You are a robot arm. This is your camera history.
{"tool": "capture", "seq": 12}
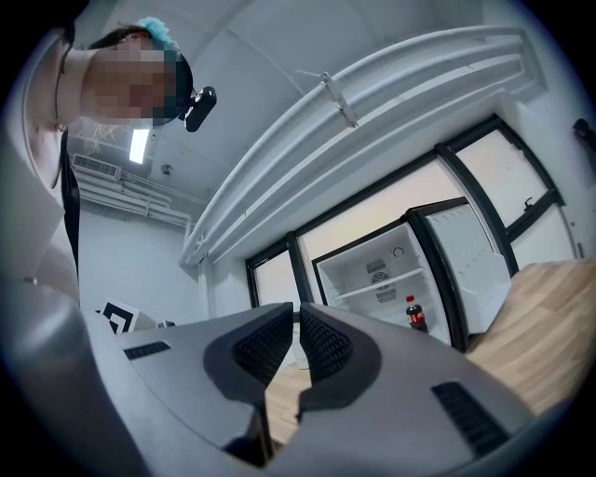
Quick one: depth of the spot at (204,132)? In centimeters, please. About 147 centimeters from the camera.
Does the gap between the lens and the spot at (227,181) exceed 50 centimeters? Yes.
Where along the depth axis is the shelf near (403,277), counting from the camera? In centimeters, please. Looks like 40 centimeters.
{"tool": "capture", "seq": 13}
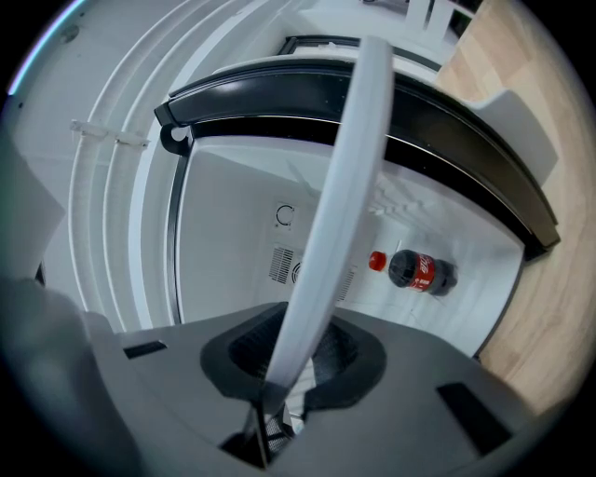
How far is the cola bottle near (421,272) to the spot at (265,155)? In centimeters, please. I'd say 24 centimeters.
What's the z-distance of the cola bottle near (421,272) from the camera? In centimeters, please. It's 16 centimeters away.
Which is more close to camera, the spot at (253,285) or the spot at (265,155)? Closer: the spot at (265,155)
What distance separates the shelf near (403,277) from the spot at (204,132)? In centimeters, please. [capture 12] ~252 centimeters
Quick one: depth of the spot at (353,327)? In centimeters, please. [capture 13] Somewhere near 7 centimeters.
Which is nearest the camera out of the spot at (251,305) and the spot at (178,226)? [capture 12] Should be the spot at (251,305).
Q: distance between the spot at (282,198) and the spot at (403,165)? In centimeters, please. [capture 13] Estimated: 26 centimeters.
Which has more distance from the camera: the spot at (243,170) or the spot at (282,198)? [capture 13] It would be the spot at (282,198).
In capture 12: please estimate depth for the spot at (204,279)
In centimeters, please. About 196 centimeters.
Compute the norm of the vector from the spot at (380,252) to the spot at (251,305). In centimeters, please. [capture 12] Close to 178 centimeters.
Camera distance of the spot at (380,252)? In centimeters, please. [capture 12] The camera is 60 centimeters from the spot at (380,252).
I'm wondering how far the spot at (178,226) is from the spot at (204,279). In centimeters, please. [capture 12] Looks like 114 centimeters.
